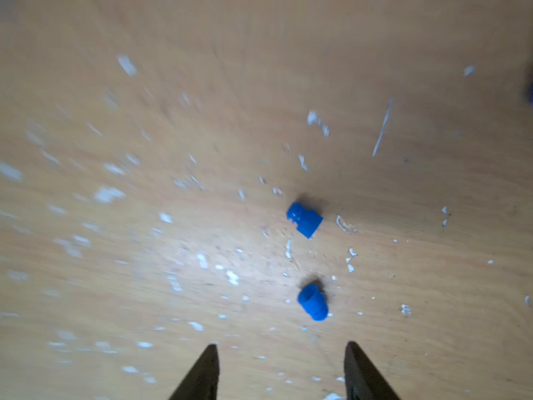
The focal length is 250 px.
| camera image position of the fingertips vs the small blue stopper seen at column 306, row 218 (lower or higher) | lower |
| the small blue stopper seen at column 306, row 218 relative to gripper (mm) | right 18, up 20 and forward 72 |
